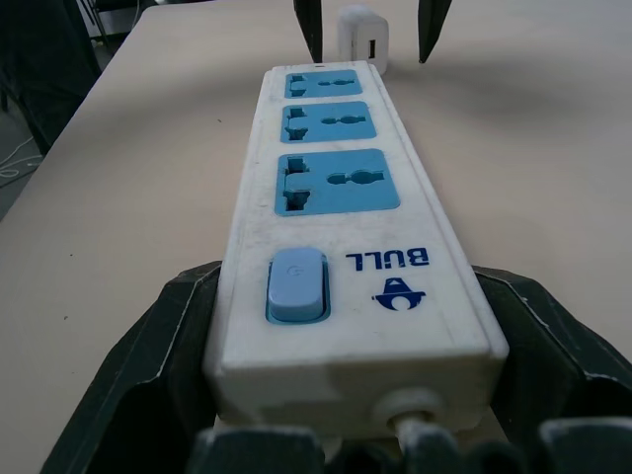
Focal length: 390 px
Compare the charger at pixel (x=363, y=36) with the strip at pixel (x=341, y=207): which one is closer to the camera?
strip
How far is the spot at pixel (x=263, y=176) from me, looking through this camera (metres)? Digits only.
0.113
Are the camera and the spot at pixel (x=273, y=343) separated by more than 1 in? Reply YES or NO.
YES
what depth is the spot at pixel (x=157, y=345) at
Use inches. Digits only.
2.4
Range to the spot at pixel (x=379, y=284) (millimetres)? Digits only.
75
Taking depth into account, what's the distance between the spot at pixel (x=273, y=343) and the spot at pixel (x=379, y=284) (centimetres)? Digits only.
2.3
